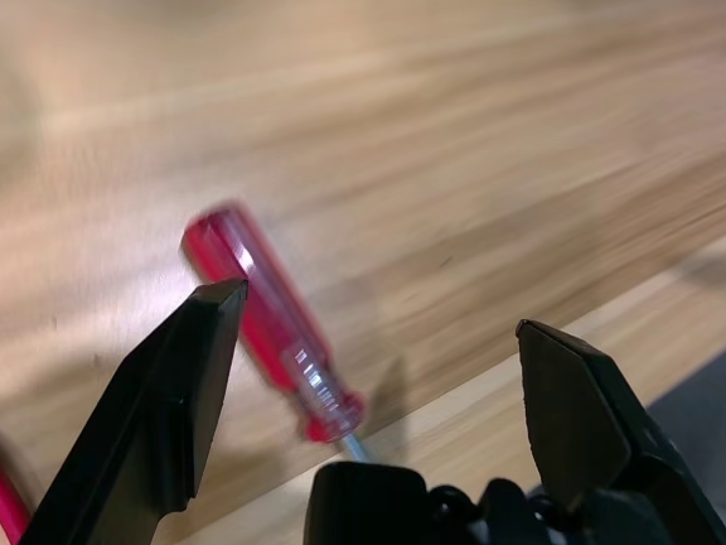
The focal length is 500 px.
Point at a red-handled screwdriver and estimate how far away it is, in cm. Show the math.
Position in the image: (275, 327)
Endpoints: (203, 215), (347, 434)
Size in pixels = sqrt((347 - 203)**2 + (434 - 215)**2) = 262 px
True size ~ 8.6 cm
Distance = focal length * true size / size in pixels = 500 * 8.6 / 262 = 16.4 cm
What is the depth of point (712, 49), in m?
0.274
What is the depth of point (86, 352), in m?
0.158
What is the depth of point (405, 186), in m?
0.202
